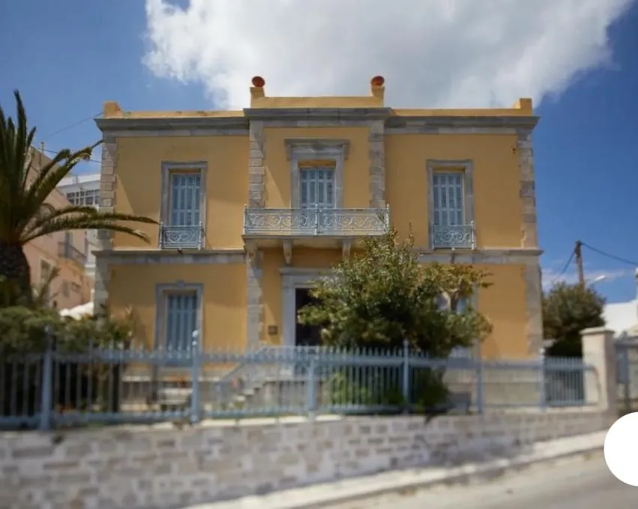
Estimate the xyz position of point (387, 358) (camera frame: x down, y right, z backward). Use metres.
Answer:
(1.51, 1.00, -9.10)

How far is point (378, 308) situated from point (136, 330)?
7.59 metres

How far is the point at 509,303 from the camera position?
15.4 meters

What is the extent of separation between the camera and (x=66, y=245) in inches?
965

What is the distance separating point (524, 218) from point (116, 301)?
10.4m

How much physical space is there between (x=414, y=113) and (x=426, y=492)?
10.5 meters

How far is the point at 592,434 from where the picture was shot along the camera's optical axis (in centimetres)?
1059

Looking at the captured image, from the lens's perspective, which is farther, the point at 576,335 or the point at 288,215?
the point at 576,335

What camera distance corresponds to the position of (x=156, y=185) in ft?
52.4

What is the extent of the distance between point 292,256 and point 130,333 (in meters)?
4.21

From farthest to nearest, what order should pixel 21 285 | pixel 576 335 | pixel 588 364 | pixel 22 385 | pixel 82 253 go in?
pixel 82 253 > pixel 576 335 > pixel 588 364 > pixel 21 285 > pixel 22 385

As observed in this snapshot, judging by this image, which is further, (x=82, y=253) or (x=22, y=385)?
(x=82, y=253)

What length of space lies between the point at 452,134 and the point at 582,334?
6.64 metres

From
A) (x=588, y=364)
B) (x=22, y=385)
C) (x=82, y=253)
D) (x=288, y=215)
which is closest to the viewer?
(x=22, y=385)

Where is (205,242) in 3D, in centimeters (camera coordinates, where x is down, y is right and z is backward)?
(-29, -283, -1567)

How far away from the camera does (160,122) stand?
1606 centimetres

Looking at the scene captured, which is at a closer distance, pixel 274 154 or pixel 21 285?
pixel 21 285

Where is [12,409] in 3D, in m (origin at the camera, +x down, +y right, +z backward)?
(1.77, -3.50, -7.17)

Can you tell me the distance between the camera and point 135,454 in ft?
23.6

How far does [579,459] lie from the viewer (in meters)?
9.62

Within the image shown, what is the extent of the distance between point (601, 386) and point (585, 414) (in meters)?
0.59

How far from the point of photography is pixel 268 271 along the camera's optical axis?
15352 mm

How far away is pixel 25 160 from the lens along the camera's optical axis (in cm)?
1006
